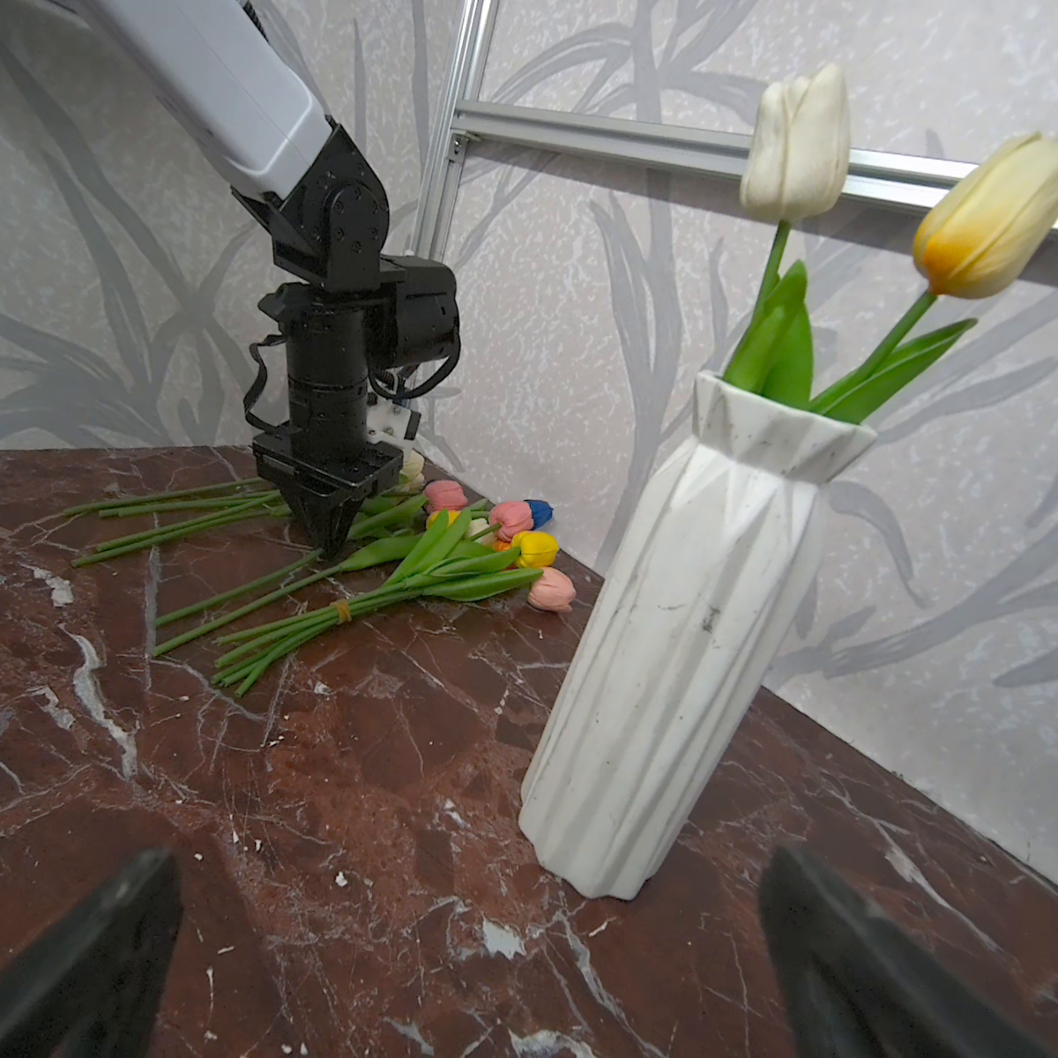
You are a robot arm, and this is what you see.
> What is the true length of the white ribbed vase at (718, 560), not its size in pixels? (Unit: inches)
close to 9.2 inches
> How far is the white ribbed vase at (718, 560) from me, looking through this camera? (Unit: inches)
About 9.2 inches.
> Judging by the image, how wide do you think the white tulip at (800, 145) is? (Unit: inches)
Looks like 1.2 inches.
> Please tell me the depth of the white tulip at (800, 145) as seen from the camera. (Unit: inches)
7.8 inches or so.
